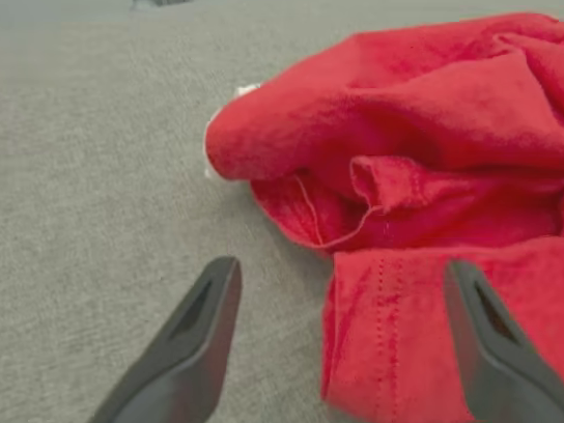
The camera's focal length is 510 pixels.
The scene depth at pixel x=15, y=361 is 15.7 cm.
Compared with pixel x=124, y=254, pixel x=213, y=40 is farther from the lens by 11.6 cm.
The distance between the lens and pixel x=289, y=84 is 16.4 cm.
The segment joining pixel x=213, y=40 and pixel x=359, y=281 has a length of 21.5 cm.
The camera is separated from pixel x=359, y=281 by 13.0 cm.
Between pixel x=67, y=67 and pixel x=430, y=244, the nearer to the camera turns out to be pixel x=430, y=244.
The real-world distance between pixel x=430, y=244 and pixel x=67, y=67 is approximately 21.7 cm.
Between pixel x=15, y=361 and pixel x=124, y=254, the distance is 4.8 cm.
